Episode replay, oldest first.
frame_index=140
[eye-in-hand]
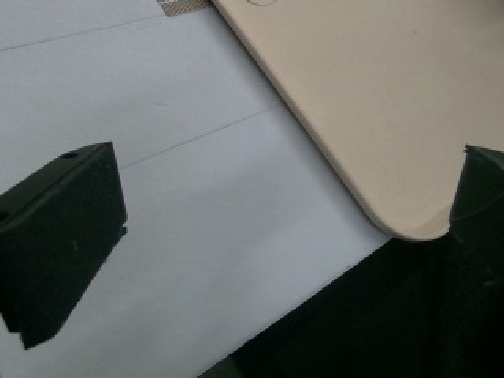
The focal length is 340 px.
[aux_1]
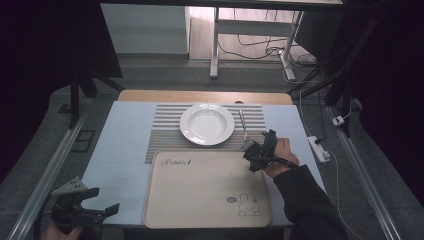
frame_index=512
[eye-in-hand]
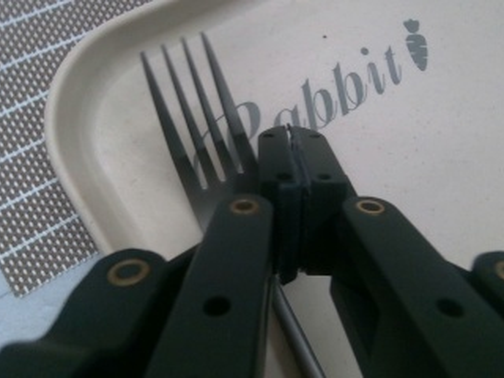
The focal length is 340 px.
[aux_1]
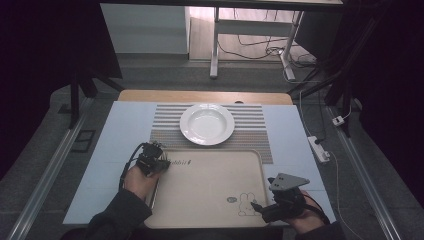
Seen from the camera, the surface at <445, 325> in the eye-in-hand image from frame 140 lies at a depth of 22.6 cm.
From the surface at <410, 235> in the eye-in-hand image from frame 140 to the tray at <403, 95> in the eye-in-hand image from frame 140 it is 11.3 cm.
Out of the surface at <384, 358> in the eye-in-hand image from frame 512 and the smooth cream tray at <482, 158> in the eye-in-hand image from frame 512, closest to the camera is the surface at <384, 358> in the eye-in-hand image from frame 512.
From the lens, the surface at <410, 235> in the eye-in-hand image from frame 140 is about 18.9 cm away.
